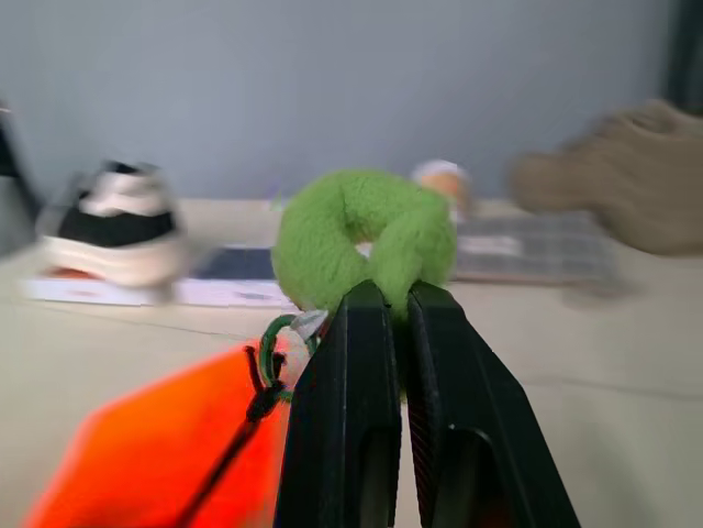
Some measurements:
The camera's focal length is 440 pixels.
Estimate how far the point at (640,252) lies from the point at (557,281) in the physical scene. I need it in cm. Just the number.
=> 11
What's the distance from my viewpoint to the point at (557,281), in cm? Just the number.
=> 39
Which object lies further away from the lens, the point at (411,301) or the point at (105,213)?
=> point at (105,213)
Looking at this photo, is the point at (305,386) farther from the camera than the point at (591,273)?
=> no
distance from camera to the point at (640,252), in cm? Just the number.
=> 43
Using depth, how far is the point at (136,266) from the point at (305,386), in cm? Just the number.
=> 41
